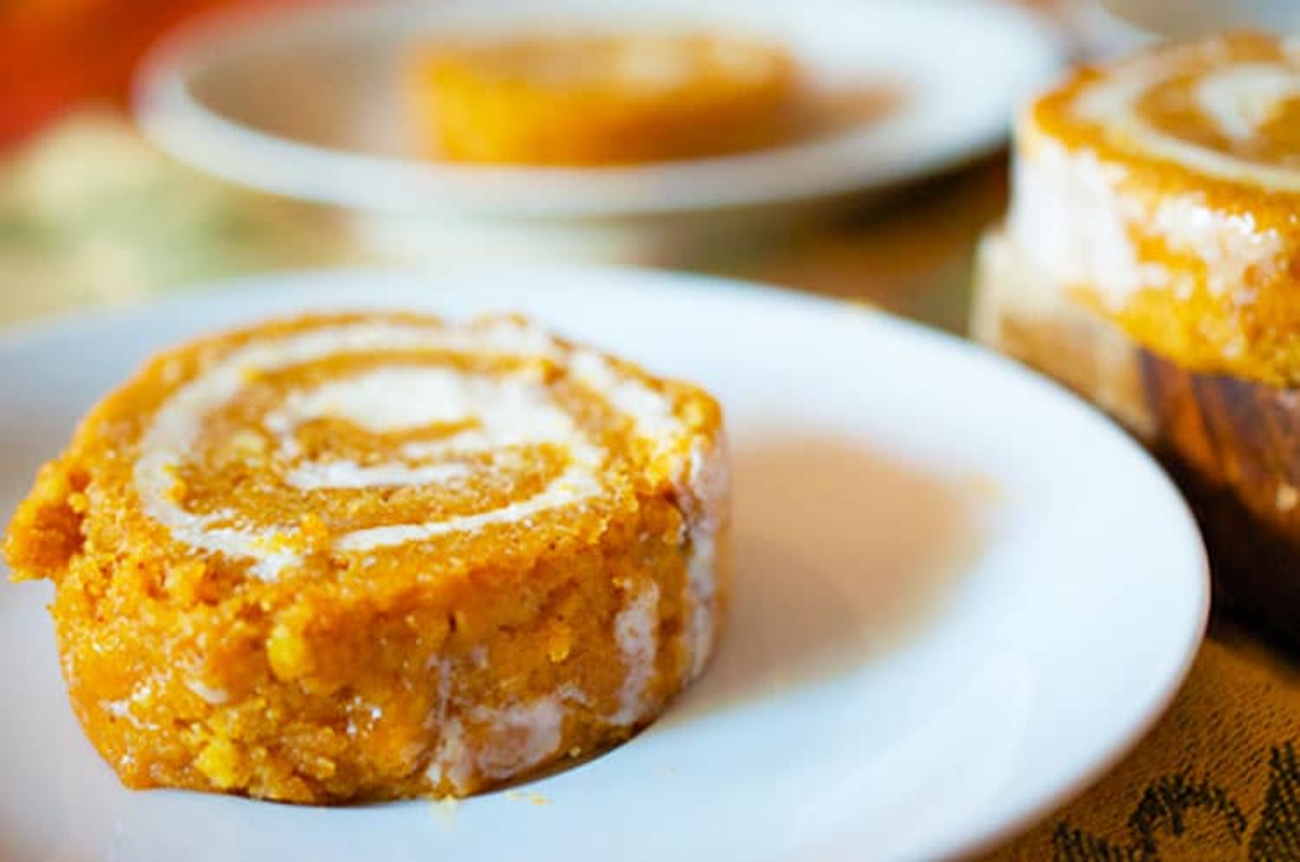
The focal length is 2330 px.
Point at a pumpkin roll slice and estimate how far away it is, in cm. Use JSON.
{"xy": [598, 97], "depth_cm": 42.7}
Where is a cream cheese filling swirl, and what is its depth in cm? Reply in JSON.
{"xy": [399, 411], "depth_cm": 29.9}
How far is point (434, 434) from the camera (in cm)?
29.3
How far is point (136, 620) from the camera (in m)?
0.263
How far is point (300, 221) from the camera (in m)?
0.431
